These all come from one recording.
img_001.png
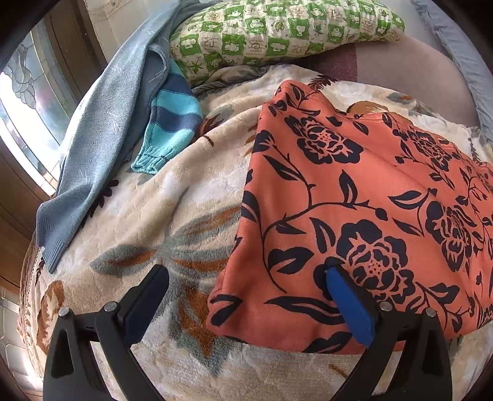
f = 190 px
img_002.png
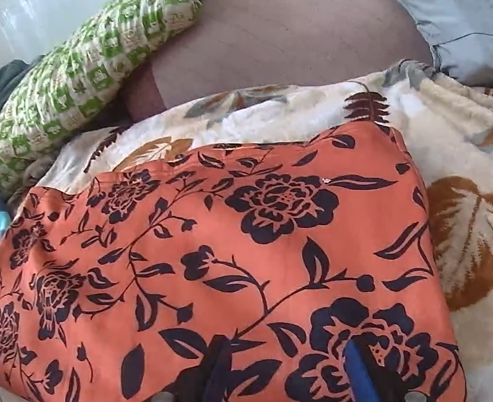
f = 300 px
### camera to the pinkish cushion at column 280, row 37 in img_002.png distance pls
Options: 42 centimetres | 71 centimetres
42 centimetres

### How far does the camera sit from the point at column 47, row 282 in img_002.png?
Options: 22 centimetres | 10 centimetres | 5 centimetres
22 centimetres

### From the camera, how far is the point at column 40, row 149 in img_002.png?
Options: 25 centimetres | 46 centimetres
46 centimetres

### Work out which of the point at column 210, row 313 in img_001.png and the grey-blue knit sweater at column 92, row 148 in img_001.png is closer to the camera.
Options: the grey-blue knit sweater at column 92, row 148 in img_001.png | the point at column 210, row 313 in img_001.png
the point at column 210, row 313 in img_001.png

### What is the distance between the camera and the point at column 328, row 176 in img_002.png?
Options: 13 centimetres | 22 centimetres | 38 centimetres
22 centimetres

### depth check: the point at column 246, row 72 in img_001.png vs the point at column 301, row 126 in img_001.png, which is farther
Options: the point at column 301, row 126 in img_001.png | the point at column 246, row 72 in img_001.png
the point at column 246, row 72 in img_001.png

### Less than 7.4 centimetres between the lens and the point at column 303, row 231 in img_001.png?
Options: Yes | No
No

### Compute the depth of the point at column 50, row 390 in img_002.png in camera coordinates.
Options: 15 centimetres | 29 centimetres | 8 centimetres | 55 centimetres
15 centimetres

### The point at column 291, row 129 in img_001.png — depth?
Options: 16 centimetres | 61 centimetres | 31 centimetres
16 centimetres

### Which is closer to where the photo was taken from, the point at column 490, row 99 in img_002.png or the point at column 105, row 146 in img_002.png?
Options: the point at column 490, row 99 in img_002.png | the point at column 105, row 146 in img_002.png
the point at column 490, row 99 in img_002.png

